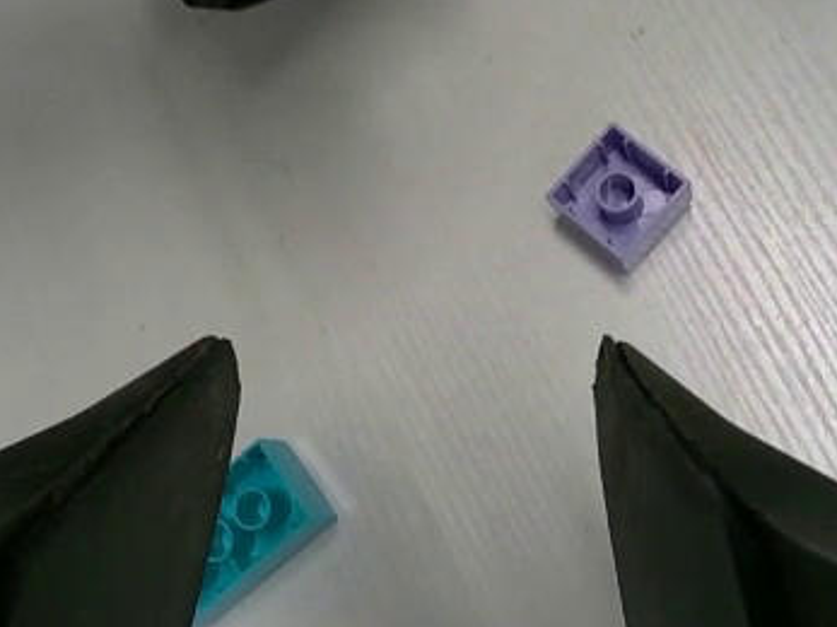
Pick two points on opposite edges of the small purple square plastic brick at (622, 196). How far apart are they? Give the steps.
Actual size ≈ 3.5 cm
Edges: (578, 159), (664, 232)
Size in pixels = √((664 - 578)² + (232 - 159)²) = 113 px
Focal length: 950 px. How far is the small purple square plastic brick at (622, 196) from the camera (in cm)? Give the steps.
Distance from the camera = focal length × actual size / size in pixels = 950 × 3.5 / 113 = 29.4 cm
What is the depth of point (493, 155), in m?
0.33
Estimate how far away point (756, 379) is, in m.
0.29
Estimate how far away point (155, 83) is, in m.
0.37
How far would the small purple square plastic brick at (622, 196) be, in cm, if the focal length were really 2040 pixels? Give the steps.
Distance from the camera = focal length × actual size / size in pixels = 2040 × 3.5 / 113 = 63.2 cm
